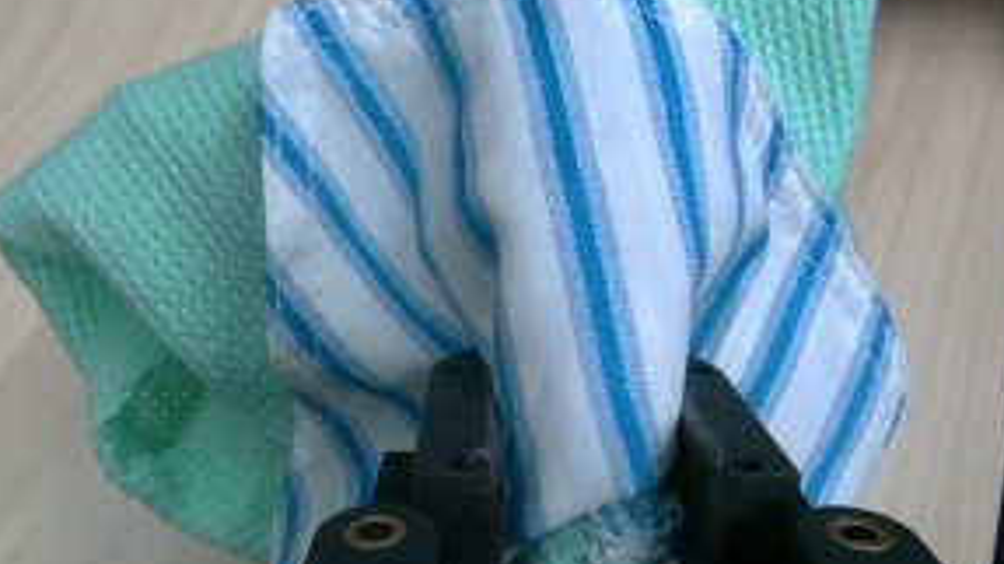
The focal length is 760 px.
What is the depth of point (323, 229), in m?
0.10
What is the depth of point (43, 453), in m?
0.20
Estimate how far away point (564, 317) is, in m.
0.09
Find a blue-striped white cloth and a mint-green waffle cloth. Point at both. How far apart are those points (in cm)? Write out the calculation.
Blue-striped white cloth: at (547, 208), depth ~ 8.6 cm
Mint-green waffle cloth: at (124, 222), depth ~ 11.0 cm
Offset in the image plane ~ 6.0 cm
Depth offset = 11.0 - 8.6 = 2.4 cm
Total distance = sqrt(offset in the image plane**2 + depth offset**2) = sqrt(6.0**2 + 2.4**2) = 6.5 cm
